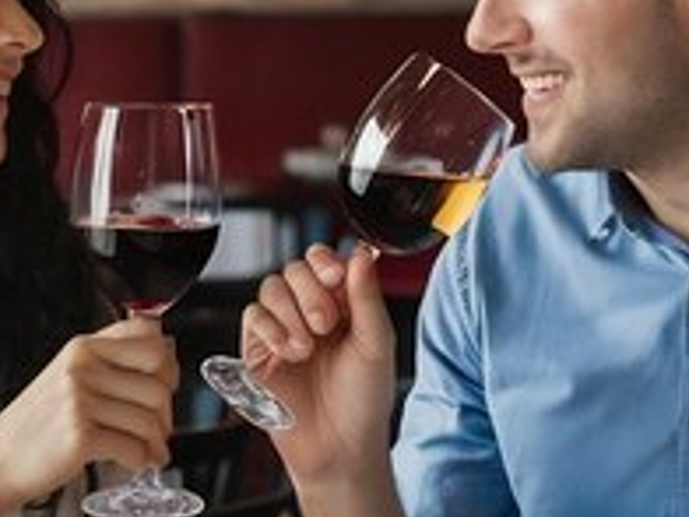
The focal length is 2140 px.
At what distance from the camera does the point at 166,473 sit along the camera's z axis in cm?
202

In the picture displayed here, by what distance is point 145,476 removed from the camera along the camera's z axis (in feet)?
5.14

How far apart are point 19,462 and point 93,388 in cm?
7

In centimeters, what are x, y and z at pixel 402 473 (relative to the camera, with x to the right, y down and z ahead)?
(5, 18, 182)

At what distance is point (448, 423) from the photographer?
1.80 meters

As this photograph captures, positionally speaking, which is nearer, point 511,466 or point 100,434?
point 100,434

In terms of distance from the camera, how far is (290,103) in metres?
7.11

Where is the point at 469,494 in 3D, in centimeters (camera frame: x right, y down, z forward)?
(10, 20, 178)

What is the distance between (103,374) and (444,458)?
48 centimetres

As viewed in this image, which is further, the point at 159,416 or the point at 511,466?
the point at 511,466

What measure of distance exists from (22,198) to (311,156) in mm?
4313

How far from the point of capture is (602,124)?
168 cm

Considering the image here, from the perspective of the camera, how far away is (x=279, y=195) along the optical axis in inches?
234

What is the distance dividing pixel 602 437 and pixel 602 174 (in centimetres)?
22

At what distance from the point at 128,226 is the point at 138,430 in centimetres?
15

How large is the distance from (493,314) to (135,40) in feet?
17.7

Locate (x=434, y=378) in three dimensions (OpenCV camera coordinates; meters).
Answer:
(0.08, 0.10, 1.83)

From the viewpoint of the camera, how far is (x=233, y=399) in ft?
4.68

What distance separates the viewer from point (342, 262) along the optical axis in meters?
1.58

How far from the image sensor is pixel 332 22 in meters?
7.10
